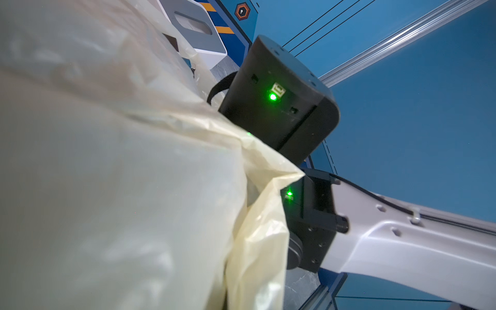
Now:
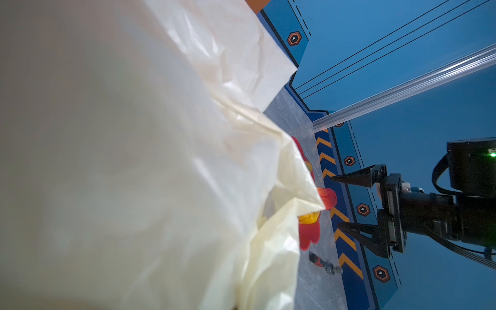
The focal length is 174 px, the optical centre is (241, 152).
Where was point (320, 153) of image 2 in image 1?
hidden
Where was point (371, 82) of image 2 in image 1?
[325, 57]
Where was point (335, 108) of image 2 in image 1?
hidden
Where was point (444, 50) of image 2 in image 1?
[387, 20]
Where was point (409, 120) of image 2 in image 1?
[362, 93]
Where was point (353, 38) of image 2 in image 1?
[303, 10]
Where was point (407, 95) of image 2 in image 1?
[359, 69]
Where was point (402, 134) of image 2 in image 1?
[357, 107]
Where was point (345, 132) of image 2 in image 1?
hidden
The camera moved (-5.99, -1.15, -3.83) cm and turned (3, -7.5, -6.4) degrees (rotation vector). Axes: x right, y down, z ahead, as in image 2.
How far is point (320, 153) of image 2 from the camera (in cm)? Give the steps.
Same point in image 1: hidden, so can't triangulate
Estimated depth ≈ 87.5 cm
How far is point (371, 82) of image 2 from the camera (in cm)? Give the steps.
Same point in image 1: (325, 57)
Lens distortion: small, but non-square pixels can throw off triangulation
Estimated depth ≈ 70.9 cm
